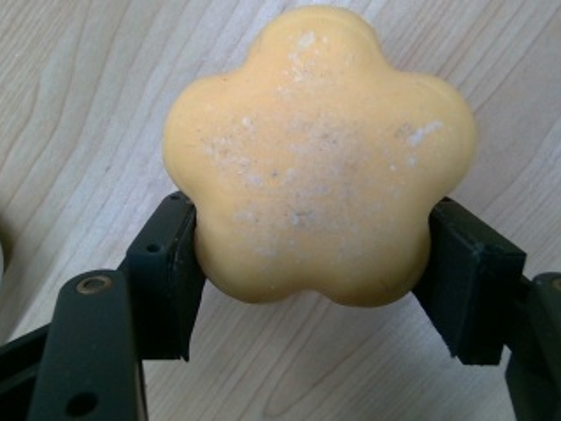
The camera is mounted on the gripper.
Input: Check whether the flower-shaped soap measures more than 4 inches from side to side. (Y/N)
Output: N
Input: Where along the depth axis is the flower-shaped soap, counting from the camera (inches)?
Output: about 2.8 inches
